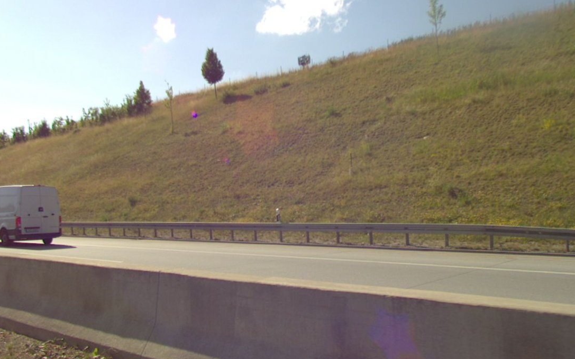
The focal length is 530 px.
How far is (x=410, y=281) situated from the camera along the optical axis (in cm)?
956

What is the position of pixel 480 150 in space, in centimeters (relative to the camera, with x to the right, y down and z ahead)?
(852, -122, 2408)

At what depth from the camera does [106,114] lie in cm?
7639

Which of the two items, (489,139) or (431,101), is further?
(431,101)

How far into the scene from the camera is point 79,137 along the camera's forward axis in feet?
247

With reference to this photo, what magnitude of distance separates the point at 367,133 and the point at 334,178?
21.6 ft

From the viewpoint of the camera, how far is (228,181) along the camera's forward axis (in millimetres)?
31712

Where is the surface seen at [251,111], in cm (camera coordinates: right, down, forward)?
(-353, -632, 5055)

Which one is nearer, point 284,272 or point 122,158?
point 284,272

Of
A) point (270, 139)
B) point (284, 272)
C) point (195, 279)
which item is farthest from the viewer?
point (270, 139)

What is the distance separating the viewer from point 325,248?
18722 mm

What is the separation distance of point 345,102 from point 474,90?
11.3 m

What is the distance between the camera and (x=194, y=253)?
16.8 metres

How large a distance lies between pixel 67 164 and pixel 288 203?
38342mm

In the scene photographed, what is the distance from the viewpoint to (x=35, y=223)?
1956 centimetres

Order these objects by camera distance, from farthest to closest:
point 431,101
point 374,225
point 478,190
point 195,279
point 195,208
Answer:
point 431,101
point 195,208
point 478,190
point 374,225
point 195,279

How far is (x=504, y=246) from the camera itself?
15713 millimetres

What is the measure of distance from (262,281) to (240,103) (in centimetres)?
4753

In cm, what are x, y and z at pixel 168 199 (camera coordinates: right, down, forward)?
(-746, 119, 3259)

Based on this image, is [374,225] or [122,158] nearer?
[374,225]

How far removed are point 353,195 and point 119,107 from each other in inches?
2400

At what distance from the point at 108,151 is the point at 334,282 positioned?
50102mm

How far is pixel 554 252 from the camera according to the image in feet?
48.1
